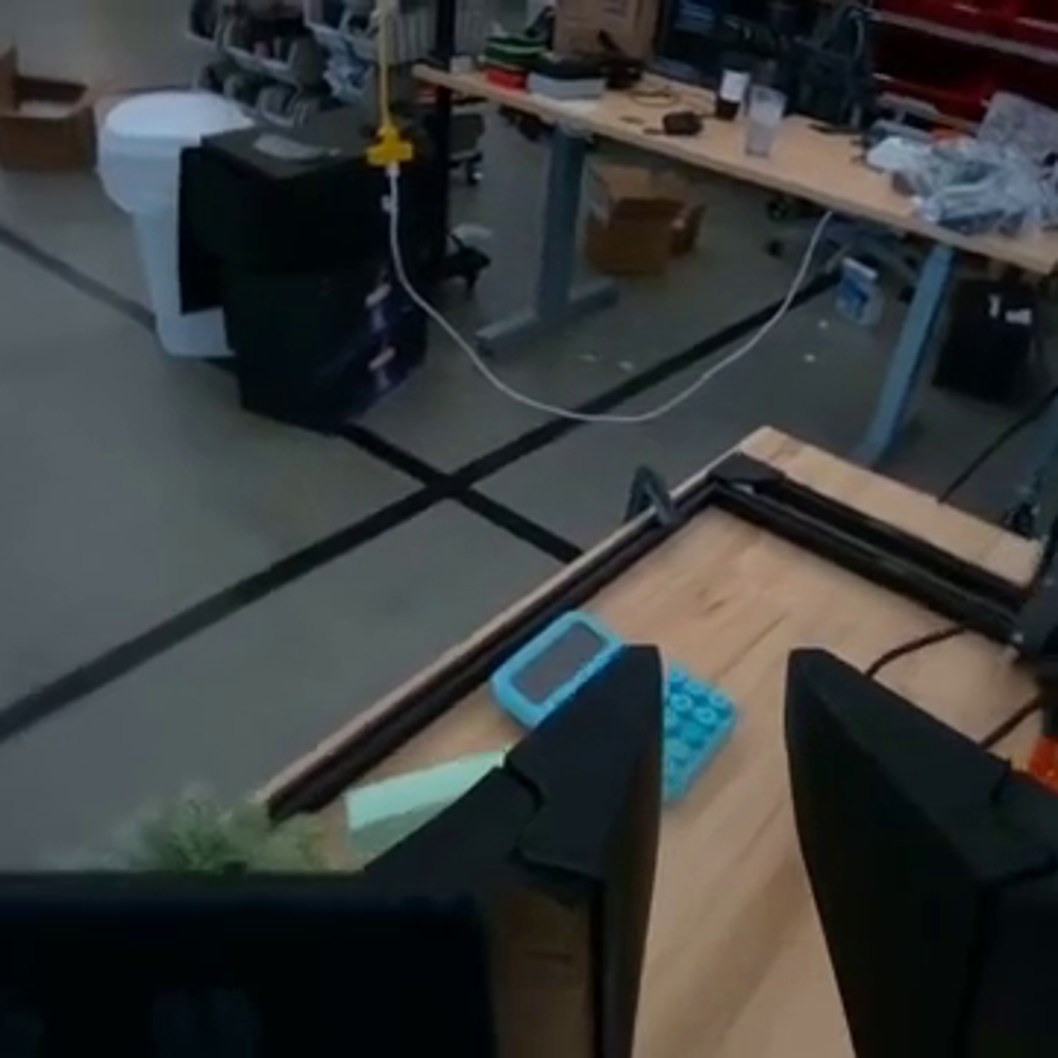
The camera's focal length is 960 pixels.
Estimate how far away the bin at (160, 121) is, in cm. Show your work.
True size ≈ 60.9 cm
Edges: (155, 320), (179, 92)
Size in pixels = sqrt((179 - 155)^2 + (320 - 92)^2) = 229 px
Depth = focal length * true size / size in pixels = 960 * 60.9 / 229 = 255.3 cm
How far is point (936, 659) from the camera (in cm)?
80.5
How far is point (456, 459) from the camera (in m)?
2.521
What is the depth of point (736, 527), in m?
0.918
